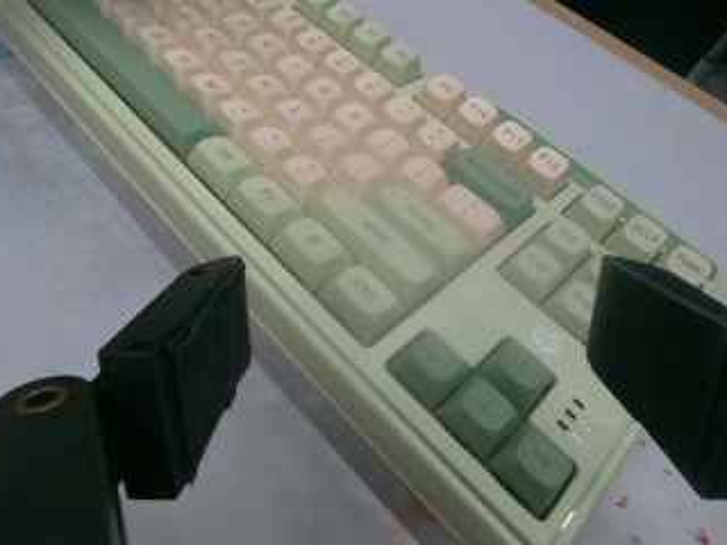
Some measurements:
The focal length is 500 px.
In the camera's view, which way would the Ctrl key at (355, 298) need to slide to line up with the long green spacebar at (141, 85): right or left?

left

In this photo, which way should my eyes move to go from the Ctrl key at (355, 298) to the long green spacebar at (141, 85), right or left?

left

